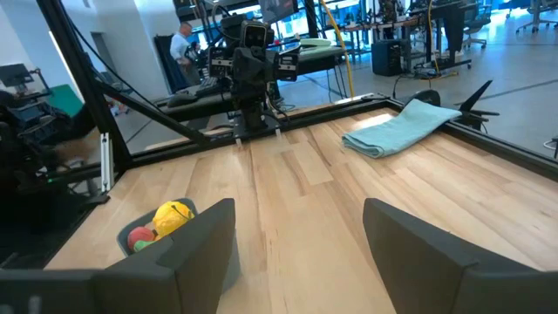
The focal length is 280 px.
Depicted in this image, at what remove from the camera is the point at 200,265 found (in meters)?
0.070

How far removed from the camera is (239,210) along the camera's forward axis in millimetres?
457

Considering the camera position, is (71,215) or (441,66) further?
(441,66)

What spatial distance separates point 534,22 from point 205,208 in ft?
23.053

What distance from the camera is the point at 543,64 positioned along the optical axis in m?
3.702

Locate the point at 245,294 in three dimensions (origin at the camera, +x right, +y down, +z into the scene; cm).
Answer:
(-3.4, 14.6, 30.5)

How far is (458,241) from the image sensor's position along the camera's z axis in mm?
70

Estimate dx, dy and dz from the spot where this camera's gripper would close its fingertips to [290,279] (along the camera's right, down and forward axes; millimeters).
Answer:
(5, 114, 202)

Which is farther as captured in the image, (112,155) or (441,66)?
(441,66)

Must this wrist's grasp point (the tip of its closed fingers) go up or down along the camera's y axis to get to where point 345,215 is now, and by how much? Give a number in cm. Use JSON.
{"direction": "down", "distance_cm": 6.0}

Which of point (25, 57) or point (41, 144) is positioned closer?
point (41, 144)

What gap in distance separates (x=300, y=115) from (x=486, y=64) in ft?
15.729

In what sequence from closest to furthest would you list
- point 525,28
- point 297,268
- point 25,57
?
point 297,268
point 25,57
point 525,28

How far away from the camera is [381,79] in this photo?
15.471ft

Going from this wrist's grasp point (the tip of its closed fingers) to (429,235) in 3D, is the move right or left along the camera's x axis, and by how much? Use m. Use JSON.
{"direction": "right", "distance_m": 0.029}

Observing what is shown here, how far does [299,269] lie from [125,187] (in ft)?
1.634

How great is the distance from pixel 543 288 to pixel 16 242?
29.75 inches

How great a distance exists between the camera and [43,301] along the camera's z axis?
0.035 meters

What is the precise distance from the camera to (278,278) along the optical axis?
315 mm

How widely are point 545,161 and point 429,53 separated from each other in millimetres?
4819

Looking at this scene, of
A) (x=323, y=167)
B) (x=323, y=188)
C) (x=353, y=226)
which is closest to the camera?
(x=353, y=226)

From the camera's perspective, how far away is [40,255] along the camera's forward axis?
0.467 metres

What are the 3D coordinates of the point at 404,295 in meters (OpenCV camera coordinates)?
(0.036, 0.039, 0.080)

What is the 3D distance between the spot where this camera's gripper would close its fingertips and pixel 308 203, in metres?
0.332

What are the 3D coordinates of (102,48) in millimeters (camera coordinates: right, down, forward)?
(-3239, -2063, 5214)

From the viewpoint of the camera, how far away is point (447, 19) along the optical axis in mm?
4070

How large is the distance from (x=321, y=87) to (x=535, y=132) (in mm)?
2667
